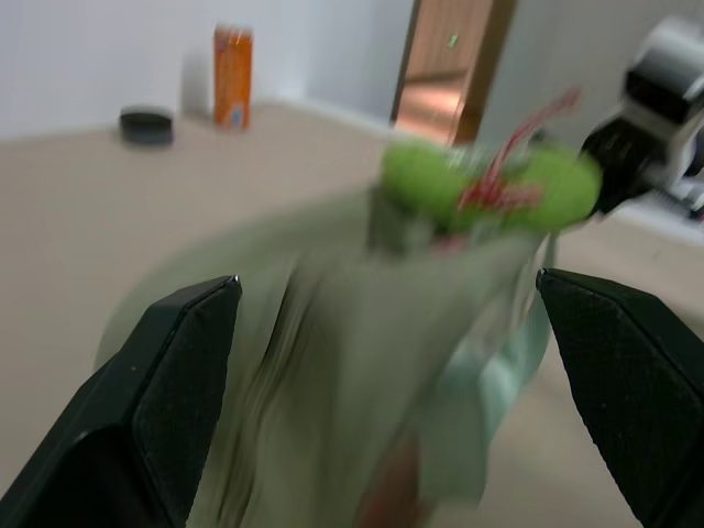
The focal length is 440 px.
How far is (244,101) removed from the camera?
628mm

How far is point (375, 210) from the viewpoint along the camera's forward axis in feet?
0.572

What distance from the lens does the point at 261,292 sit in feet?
0.355

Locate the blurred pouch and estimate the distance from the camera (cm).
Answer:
(352, 364), 9.8 cm

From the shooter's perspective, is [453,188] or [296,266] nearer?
[296,266]

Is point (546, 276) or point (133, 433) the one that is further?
point (546, 276)

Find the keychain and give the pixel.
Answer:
(424,182)

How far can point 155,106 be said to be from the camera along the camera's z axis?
62.9cm

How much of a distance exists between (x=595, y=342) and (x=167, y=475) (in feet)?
0.255

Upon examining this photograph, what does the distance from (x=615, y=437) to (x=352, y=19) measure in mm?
1010

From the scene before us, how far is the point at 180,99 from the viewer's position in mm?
658

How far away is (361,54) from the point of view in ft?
3.259

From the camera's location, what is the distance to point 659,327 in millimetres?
68

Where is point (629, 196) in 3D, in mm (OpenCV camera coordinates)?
(180, -46, 279)

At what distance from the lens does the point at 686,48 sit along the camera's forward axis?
0.225 metres

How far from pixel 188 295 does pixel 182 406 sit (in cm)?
2.2

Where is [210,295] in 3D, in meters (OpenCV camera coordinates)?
(-0.029, 0.006, 0.085)

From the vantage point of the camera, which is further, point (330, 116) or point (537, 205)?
point (330, 116)
